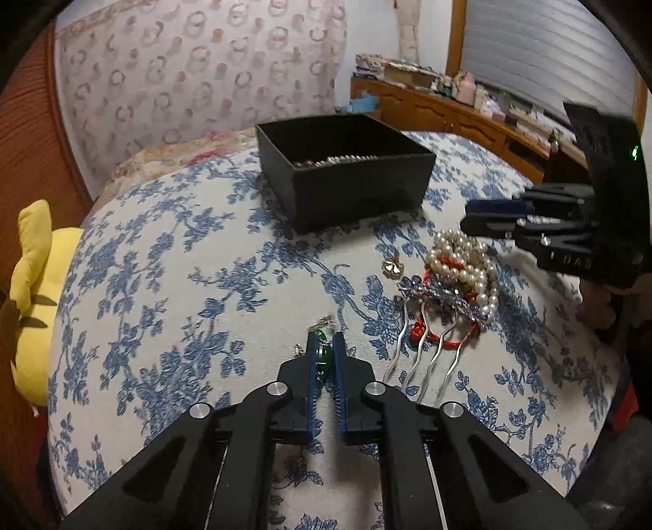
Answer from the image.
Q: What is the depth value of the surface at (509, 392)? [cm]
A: Around 11.3 cm.
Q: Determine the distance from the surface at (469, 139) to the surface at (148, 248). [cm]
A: Roughly 159.0 cm in a straight line.
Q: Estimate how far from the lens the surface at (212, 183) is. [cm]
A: The camera is 24.7 cm from the surface at (212, 183).
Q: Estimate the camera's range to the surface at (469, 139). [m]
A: Maybe 1.136 m.
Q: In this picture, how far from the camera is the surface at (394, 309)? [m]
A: Its depth is about 0.152 m.
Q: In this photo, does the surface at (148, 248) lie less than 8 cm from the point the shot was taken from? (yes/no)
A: no
